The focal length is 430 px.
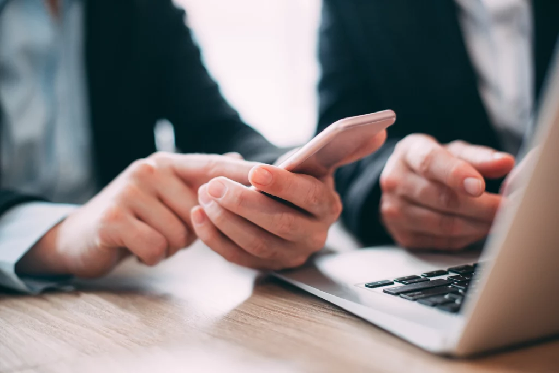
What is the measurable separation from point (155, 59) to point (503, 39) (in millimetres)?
722

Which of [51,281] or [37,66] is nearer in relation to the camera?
[51,281]

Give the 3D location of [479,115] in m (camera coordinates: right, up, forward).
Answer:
(0.37, 0.13, 0.80)

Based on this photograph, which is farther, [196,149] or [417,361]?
[196,149]

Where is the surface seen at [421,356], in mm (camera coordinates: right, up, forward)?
(80, -96, 243)

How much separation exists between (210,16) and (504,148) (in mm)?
1743

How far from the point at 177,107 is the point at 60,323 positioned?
0.69m

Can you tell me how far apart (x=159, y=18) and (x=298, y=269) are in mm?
740

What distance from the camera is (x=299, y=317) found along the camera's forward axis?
0.33 meters

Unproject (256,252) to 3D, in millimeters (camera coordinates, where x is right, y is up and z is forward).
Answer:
(-23, -65, 424)

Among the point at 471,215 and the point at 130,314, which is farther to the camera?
the point at 471,215

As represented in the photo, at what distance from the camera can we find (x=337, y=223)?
0.81 meters

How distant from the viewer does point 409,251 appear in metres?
0.51

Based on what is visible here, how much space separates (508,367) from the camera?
0.23 meters

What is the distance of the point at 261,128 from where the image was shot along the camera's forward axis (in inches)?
89.5

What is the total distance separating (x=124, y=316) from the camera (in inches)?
14.0

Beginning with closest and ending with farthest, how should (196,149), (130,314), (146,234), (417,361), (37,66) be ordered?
(417,361) → (130,314) → (146,234) → (37,66) → (196,149)

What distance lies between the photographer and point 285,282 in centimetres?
43

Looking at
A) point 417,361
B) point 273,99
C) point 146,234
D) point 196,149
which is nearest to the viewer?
point 417,361

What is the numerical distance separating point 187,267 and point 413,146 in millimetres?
313

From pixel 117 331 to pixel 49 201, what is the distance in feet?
1.07

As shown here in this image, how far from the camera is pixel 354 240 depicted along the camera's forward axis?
25.9 inches

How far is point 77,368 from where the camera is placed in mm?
255
